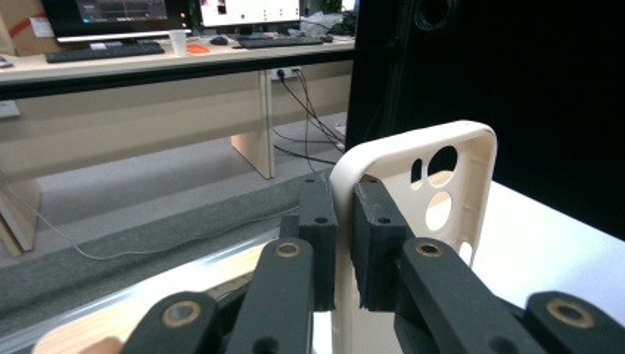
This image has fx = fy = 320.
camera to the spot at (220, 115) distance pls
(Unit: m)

1.62 m

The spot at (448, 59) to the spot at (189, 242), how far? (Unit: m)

1.38 m

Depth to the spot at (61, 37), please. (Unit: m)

1.44 m

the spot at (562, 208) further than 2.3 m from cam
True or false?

False

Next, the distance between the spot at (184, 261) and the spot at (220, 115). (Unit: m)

0.72 m

